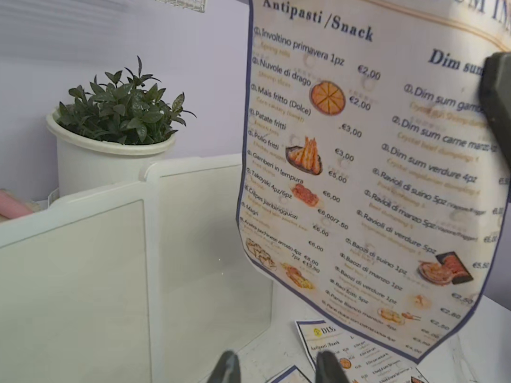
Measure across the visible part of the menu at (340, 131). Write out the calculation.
Physical size ≈ 11.1 cm
Edges: (245, 127), (493, 138)
Size in the image = sqrt((493 - 245)^2 + (138 - 127)^2) = 248 px
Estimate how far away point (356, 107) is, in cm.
12.8
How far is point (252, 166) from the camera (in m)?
0.176
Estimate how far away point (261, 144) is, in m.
0.166
